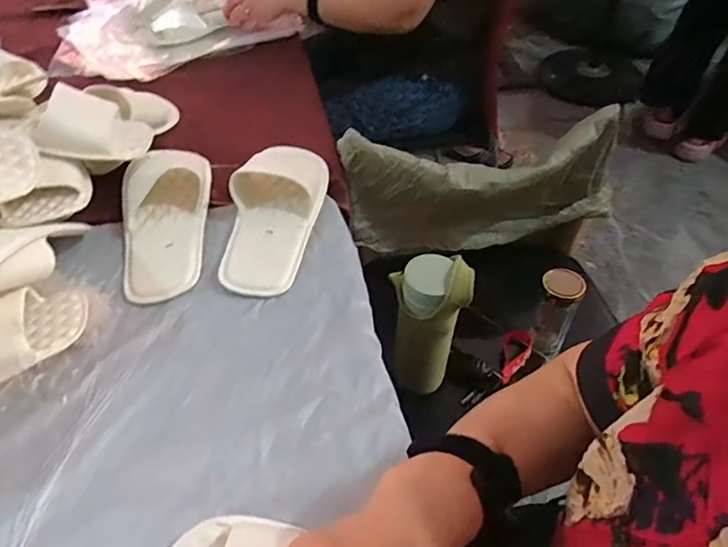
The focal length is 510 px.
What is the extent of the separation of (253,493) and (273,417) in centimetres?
6.9

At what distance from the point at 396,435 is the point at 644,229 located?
4.718 ft

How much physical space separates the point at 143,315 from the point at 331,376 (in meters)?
0.222

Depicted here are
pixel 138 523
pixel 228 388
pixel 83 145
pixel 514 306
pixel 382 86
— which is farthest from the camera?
pixel 382 86

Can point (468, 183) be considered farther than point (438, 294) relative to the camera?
Yes

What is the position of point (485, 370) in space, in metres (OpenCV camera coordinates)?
(0.177, 0.141, 0.743)

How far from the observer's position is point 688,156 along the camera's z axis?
1749 mm

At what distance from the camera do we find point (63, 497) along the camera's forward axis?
41.1cm

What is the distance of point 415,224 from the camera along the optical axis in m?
0.803

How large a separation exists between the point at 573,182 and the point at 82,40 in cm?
97.3

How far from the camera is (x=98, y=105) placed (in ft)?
2.208

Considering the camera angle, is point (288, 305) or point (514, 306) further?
point (514, 306)

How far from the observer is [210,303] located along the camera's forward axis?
22.11 inches

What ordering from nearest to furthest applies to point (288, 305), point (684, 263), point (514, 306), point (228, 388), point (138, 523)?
point (138, 523) < point (228, 388) < point (288, 305) < point (514, 306) < point (684, 263)

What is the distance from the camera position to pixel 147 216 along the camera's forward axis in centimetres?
65.3

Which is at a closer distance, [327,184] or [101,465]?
[101,465]

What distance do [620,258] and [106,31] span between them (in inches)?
56.95

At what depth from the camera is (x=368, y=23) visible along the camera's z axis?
1028 millimetres

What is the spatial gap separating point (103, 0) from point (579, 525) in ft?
4.168

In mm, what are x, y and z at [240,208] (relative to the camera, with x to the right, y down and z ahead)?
(-158, -84, 655)

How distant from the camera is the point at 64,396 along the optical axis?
1.594 ft

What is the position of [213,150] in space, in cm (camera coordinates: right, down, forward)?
(-23.1, -18.8, 78.2)

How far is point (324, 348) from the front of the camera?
1.725 feet
